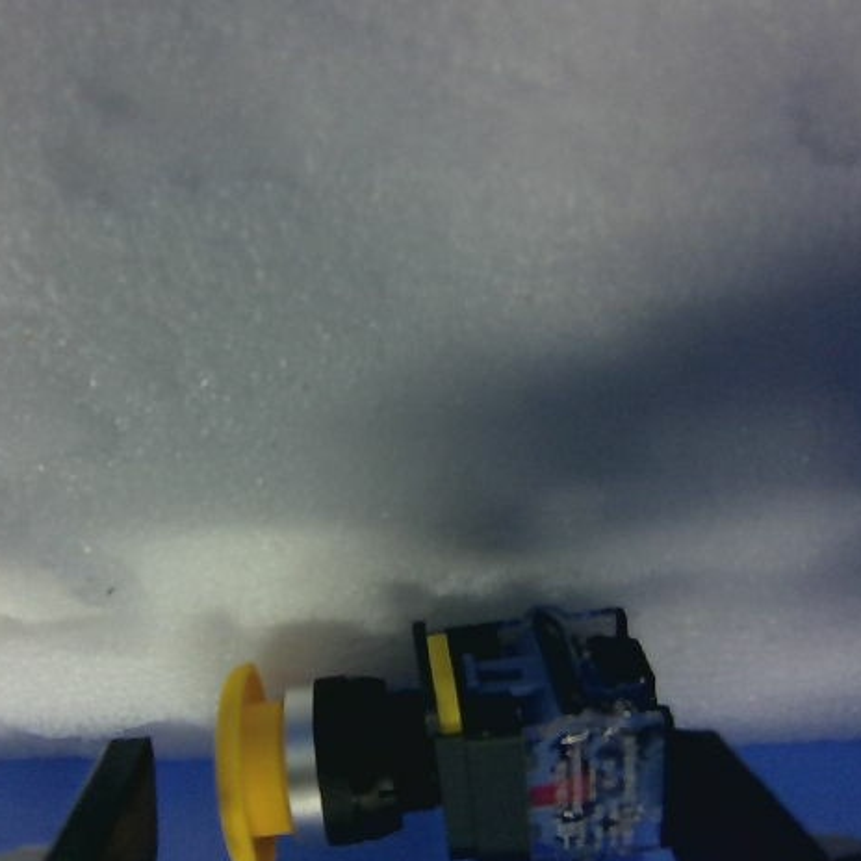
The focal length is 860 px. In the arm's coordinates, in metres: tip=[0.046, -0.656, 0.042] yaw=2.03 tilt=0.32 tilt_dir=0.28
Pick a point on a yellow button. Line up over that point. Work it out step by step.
Yellow button: at (448, 769)
Going straight down, the gripper lands at: (405, 757)
Gap right in the image ≈ 0.007 m
Gap up in the image ≈ 0.008 m
Image right, in the arm's axes = (cos(yaw), sin(yaw)) = (cos(2.03), sin(2.03)) = (-0.443, 0.896)
Image up, in the arm's axes = (-sin(yaw), cos(yaw)) = (-0.896, -0.443)
Move = gap right × image right + gap up × image up = 0.007 × (-0.443, 0.896) + 0.008 × (-0.896, -0.443) = (-0.010, 0.003) m
Target = tip + move = (0.046, -0.656) + (-0.010, 0.003) = (0.036, -0.653) m
Distance to move = √((-0.010)² + 0.003²) = 0.010 m
Lined up already (within 0.02 m)? 0.010 < 0.02, so yes
